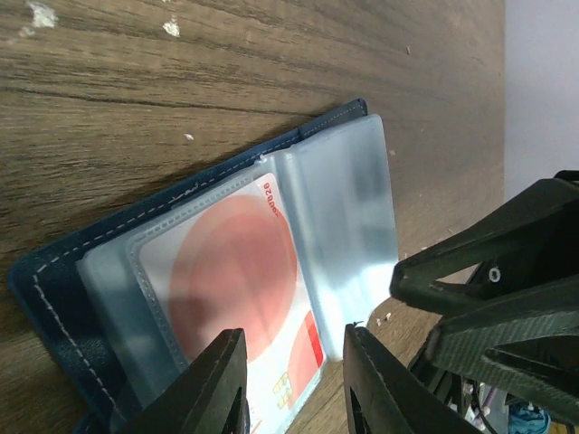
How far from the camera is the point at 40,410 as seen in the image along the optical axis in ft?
0.255

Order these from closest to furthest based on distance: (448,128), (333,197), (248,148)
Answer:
(248,148) < (333,197) < (448,128)

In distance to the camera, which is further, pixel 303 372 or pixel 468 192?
pixel 468 192

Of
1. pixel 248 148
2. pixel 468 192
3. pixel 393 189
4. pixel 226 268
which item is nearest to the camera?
pixel 226 268

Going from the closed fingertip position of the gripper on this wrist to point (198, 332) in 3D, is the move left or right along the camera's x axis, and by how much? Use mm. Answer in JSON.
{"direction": "left", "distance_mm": 27}

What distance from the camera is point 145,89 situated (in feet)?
0.310

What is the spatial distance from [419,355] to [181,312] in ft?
0.802

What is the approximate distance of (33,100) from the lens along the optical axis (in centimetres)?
7.5

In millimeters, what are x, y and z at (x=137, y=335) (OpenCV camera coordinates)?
(-38, 28, 85)

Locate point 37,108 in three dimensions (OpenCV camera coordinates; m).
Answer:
(-0.055, -0.024, 0.075)

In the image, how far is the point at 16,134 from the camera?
0.073 m

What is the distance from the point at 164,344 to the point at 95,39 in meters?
0.077

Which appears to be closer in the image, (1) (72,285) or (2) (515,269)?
(1) (72,285)

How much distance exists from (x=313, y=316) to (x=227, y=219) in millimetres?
62

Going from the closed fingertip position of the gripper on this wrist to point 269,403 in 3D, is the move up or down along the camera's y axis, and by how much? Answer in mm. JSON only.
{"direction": "down", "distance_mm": 28}

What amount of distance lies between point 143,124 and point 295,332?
88 mm

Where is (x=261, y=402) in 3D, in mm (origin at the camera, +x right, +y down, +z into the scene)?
(-10, 60, 116)

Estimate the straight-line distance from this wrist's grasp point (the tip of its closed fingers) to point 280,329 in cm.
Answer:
3.1

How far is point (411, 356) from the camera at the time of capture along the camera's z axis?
0.268 m

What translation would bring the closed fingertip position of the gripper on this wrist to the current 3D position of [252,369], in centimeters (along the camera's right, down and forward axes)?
(-1.4, 1.3, 1.8)

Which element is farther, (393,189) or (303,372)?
(393,189)

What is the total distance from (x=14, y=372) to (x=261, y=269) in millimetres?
66

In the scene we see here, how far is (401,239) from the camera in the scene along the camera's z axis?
0.797ft

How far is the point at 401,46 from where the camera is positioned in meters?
0.232

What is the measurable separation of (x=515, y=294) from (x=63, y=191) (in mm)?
125

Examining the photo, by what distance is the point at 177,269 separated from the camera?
0.091 m

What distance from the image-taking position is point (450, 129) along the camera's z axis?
1.085 feet
